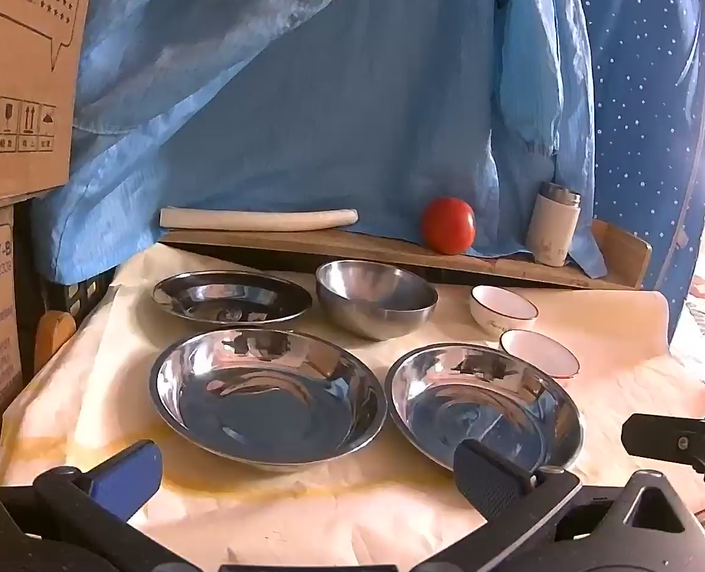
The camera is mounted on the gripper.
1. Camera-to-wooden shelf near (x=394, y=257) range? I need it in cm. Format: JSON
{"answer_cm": 53.1}
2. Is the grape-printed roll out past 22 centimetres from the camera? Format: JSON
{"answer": null}
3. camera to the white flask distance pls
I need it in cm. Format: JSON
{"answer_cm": 59.3}
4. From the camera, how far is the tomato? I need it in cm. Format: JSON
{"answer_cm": 53.5}
